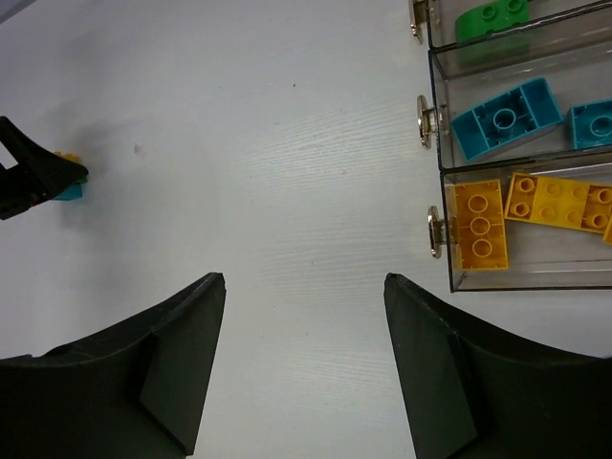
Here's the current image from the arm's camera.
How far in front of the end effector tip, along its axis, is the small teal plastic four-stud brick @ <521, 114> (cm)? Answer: 13.3 cm
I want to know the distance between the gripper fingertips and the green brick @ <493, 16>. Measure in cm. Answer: 23.8 cm
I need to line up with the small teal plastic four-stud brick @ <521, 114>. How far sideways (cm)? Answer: right 14.1 cm
